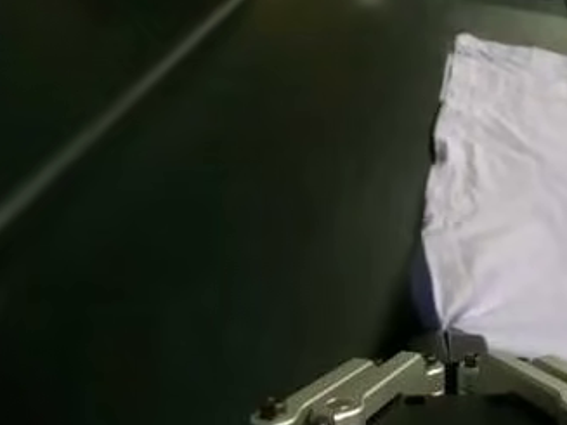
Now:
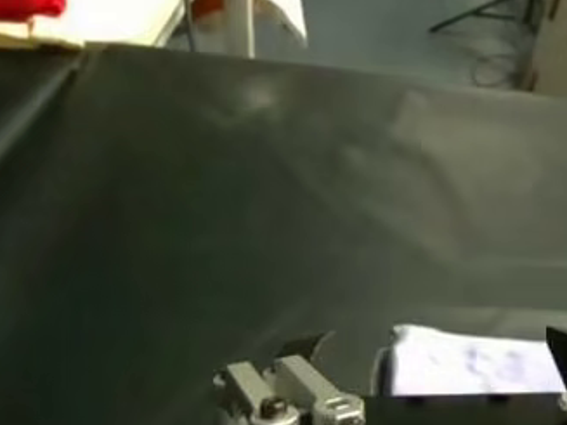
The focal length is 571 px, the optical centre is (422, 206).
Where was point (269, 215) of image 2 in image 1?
[373, 42]
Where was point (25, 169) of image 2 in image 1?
[246, 13]
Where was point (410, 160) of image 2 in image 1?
[454, 31]
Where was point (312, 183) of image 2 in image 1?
[397, 33]
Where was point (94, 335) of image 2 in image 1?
[288, 67]
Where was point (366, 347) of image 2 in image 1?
[420, 87]
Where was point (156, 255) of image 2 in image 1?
[315, 48]
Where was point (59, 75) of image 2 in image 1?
out of view
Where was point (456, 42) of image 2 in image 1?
hidden
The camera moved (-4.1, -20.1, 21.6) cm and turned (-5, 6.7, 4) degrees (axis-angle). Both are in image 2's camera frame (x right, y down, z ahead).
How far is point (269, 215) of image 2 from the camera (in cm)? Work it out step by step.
Same point in image 1: (373, 42)
Lens distortion: small
Corrected for the turn = (373, 42) rotated by (5, -6.7, -4) degrees = (288, -11)
Parallax in y = -11 - 215 = -226 px
Pixels from centre = -11 - 206 = -217 px
Depth = (focal length * move down - pixels from centre * move ahead) / parallax = (571 * (-20.1) - (-217) * 21.6) / (-226) = (-11477.1 - (-4687.2)) / (-226) = -6789.9 / (-226) = 30.0 cm
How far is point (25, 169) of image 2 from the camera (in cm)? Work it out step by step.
Same point in image 1: (246, 13)
Lens distortion: small
Corrected for the turn = (246, 13) rotated by (5, -6.7, -4) degrees = (146, -39)
Parallax in y = -39 - 169 = -208 px
Pixels from centre = -39 - 206 = -245 px
Depth = (focal length * move down - pixels from centre * move ahead) / parallax = (571 * (-20.1) - (-245) * 21.6) / (-208) = (-11477.1 - (-5292)) / (-208) = -6185.1 / (-208) = 29.7 cm
